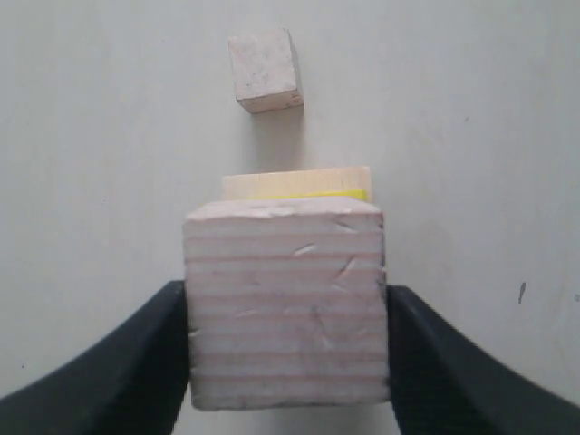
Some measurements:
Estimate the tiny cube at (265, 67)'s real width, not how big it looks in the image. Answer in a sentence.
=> A grasp on the tiny cube at (265, 67) requires a jaw opening of about 40 mm.
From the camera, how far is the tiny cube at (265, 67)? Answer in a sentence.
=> The image puts the tiny cube at (265, 67) at a depth of 276 mm.
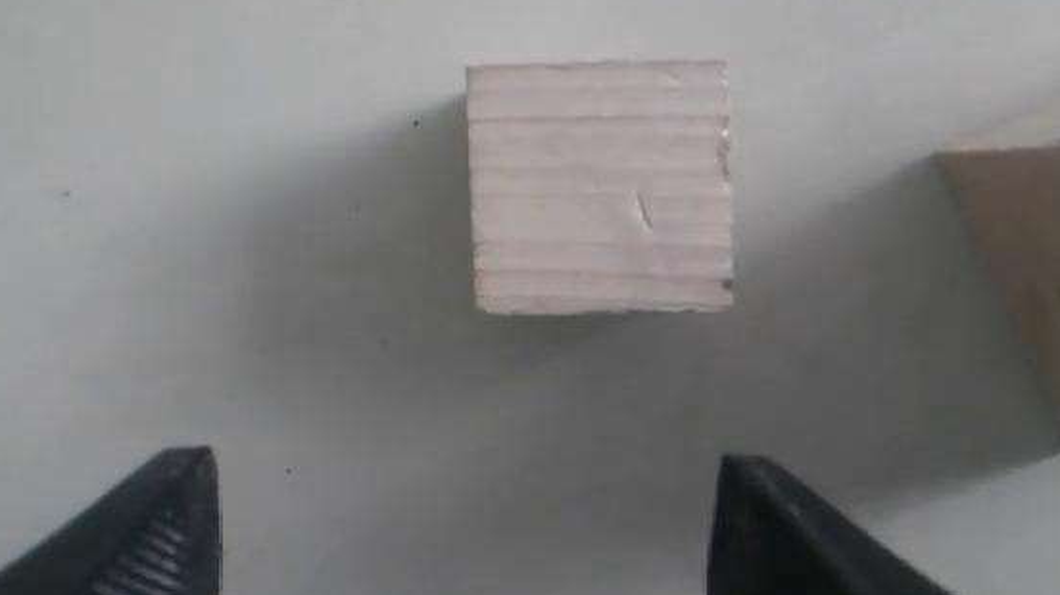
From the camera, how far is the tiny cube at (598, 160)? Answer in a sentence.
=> The image puts the tiny cube at (598, 160) at a depth of 181 mm.
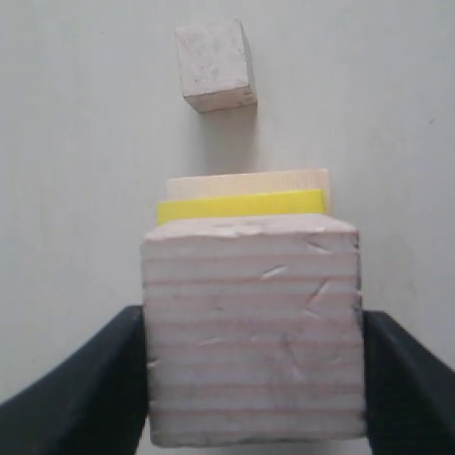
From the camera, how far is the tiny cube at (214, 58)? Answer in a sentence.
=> The image puts the tiny cube at (214, 58) at a depth of 275 mm.
